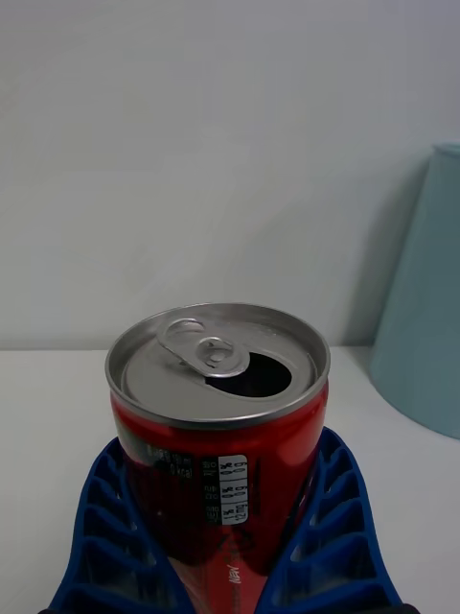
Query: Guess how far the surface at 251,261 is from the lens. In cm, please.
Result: 37.9cm
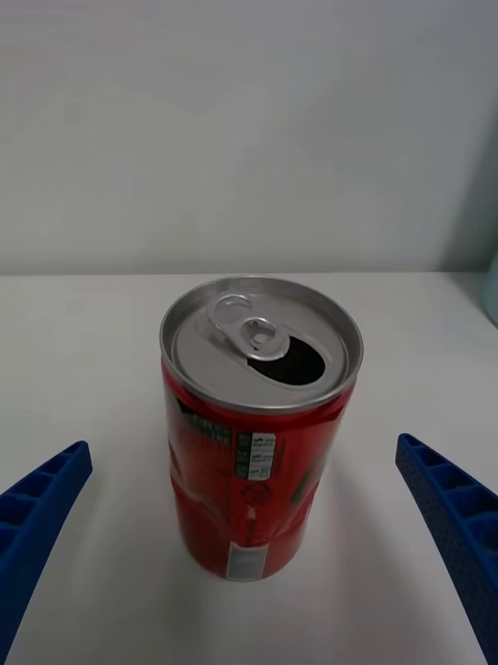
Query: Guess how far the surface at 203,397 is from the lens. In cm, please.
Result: 9.0cm
